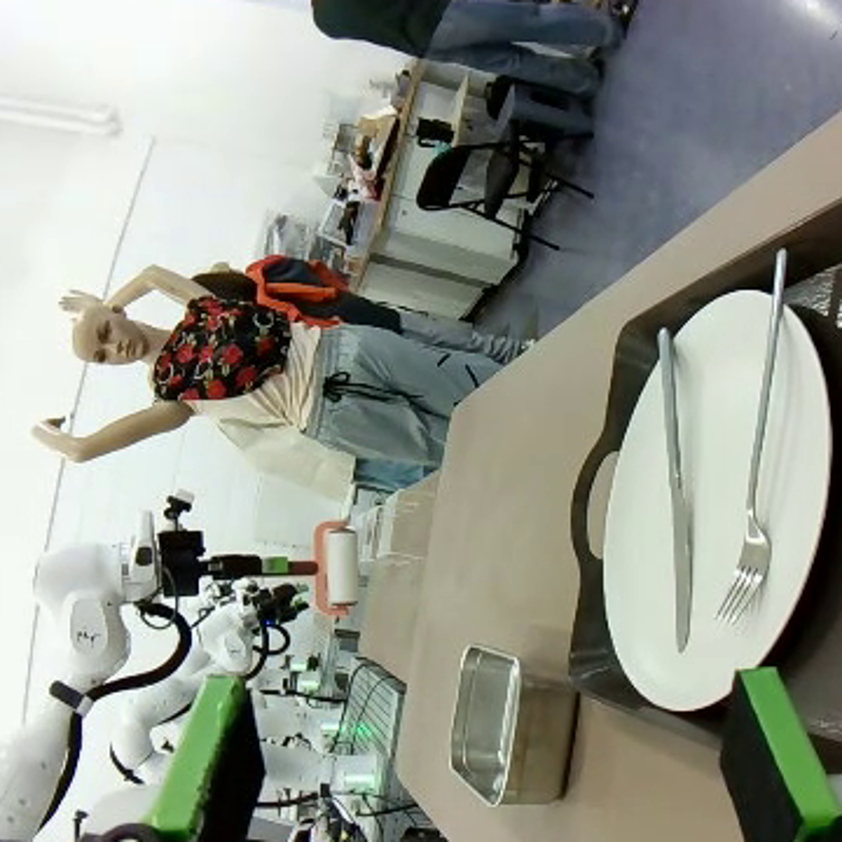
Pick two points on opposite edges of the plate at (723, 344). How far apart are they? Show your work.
Real size ≈ 25.2 cm
Opposite edges: (680, 708), (755, 292)
Apparent size = √((755 − 680)² + (708 − 292)²) = 423 px
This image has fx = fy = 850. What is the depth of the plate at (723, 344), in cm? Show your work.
Depth = focal length × real size ÷ apparent size = 850 × 25.2 ÷ 423 = 50.6 cm
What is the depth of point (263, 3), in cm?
328.9
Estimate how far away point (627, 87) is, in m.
3.099
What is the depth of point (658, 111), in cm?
274.8
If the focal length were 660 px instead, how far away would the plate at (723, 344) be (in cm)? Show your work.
Depth = focal length × real size ÷ apparent size = 660 × 25.2 ÷ 423 = 39.3 cm
